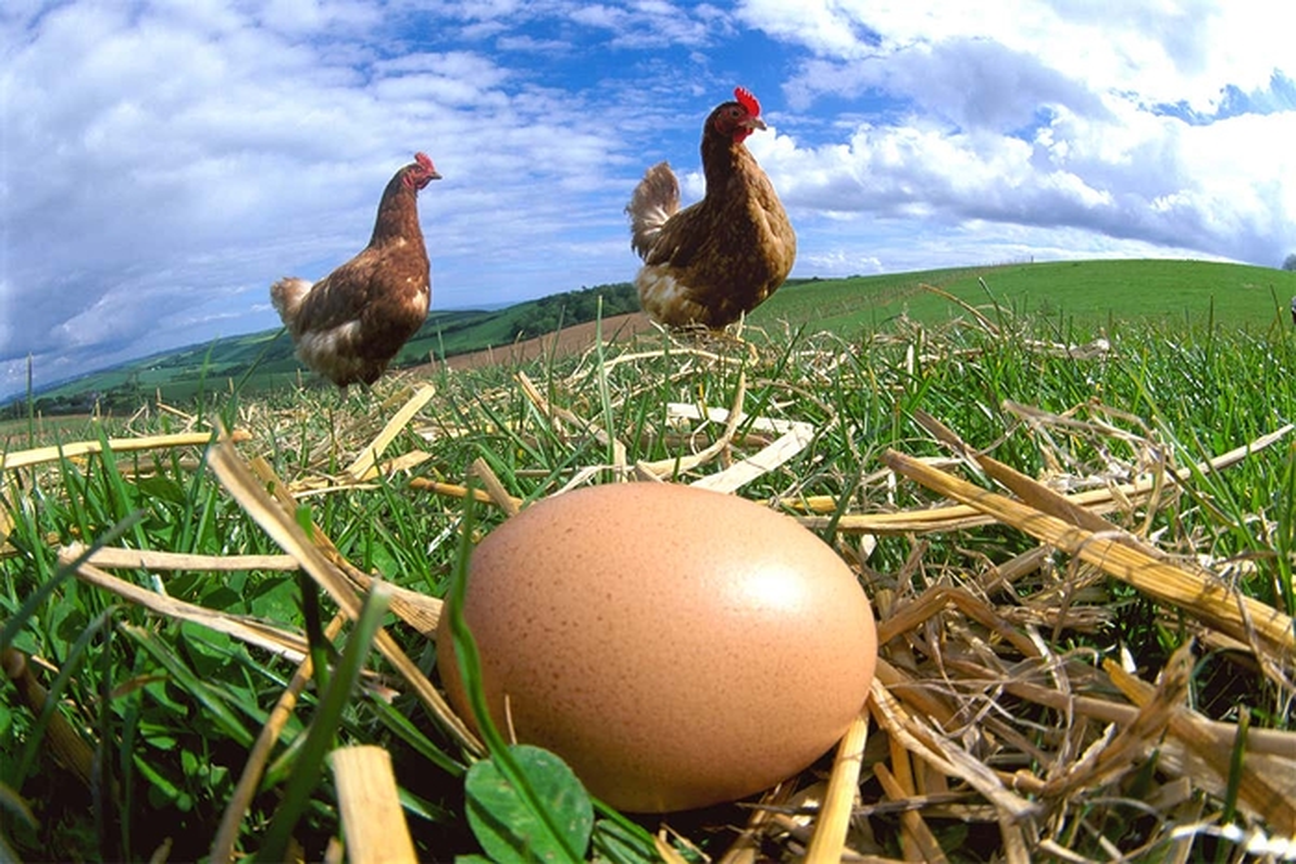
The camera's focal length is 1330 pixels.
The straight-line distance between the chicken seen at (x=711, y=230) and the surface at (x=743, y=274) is 83 millimetres.
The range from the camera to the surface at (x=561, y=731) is 756 millimetres.
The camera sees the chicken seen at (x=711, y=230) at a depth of 2004 millimetres.
